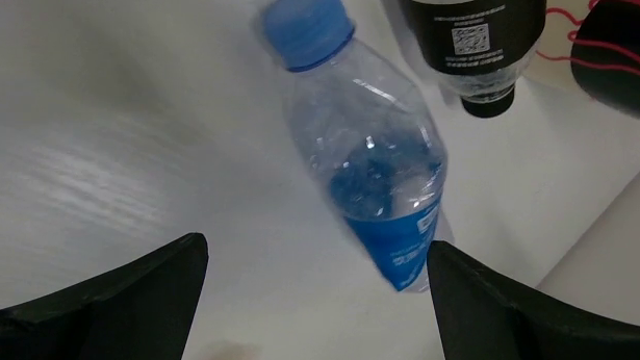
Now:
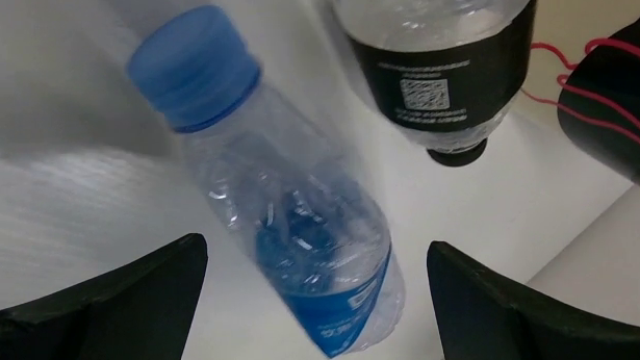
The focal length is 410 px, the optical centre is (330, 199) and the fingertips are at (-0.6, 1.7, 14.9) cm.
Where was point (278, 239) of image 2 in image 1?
[354, 175]
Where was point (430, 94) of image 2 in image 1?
[474, 38]
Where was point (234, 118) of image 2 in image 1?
[333, 62]
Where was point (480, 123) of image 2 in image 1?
[513, 62]
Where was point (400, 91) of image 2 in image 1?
[451, 39]
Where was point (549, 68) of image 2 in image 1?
[561, 28]
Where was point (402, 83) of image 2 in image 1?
[453, 32]
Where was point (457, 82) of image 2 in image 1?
[495, 25]
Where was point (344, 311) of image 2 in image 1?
[413, 236]
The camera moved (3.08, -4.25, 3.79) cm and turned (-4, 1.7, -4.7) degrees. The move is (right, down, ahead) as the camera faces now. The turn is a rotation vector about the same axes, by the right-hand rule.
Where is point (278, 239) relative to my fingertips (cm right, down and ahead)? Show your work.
Same point in image 1: (354, 175)
Lens distortion: small
Corrected for the turn = (354, 175) rotated by (4, -1.7, 4.7) degrees = (345, 148)
Disparity in y = 148 - 239 = -91 px
Pixels from centre = 148 - 199 = -51 px
Depth = (focal length × move down - pixels from centre × move ahead) / disparity = (410 × (-4.25) - (-51) × 3.79) / (-91) = (-1742.5 - (-193.29)) / (-91) = -1549.21 / (-91) = 17.0 cm
Right of the camera = (x - centre x) × depth / focal length = (278 - 330) × 17.0 / 410 = -2.2 cm
Down from the camera = (y - centre y) × depth / focal length = (239 - 199) × 17.0 / 410 = 1.7 cm
Offset = (right, down, depth) - fingertips = (-2.2, 1.7, 17.0) - (-0.6, 1.7, 14.9) = (-1.6, 0.0, 2.1) cm
Is that point where the fingertips would close? maybe
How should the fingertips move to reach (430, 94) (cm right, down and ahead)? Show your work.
Same point in image 1: (474, 38)
Lens distortion: small
Corrected for the turn = (474, 38) rotated by (4, -1.7, 4.7) degrees = (479, 18)
Disparity in y = 18 - 94 = -76 px
Pixels from centre = 18 - 199 = -181 px
Depth = (focal length × move down - pixels from centre × move ahead) / disparity = (410 × (-4.25) - (-181) × 3.79) / (-76) = (-1742.5 - (-685.99)) / (-76) = -1056.51 / (-76) = 13.9 cm
Right of the camera = (x - centre x) × depth / focal length = (430 - 330) × 13.9 / 410 = 3.4 cm
Down from the camera = (y - centre y) × depth / focal length = (94 - 199) × 13.9 / 410 = -3.6 cm
Offset = (right, down, depth) - fingertips = (3.4, -3.6, 13.9) - (-0.6, 1.7, 14.9) = (4.0, -5.3, -1.0) cm
Is that point where the fingertips would close? no
